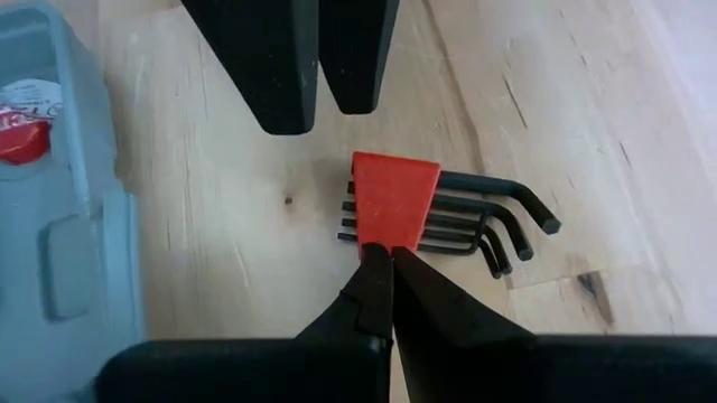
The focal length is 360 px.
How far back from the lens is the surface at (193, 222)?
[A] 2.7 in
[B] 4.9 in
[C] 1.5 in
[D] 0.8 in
B
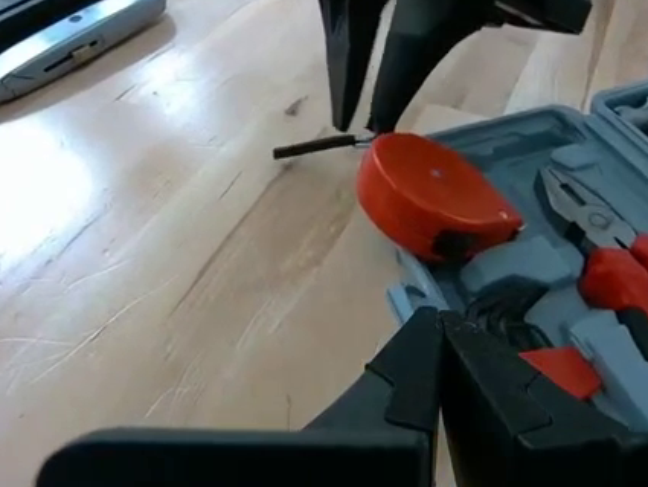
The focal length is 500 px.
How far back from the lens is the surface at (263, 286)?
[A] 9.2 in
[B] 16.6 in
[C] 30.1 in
A
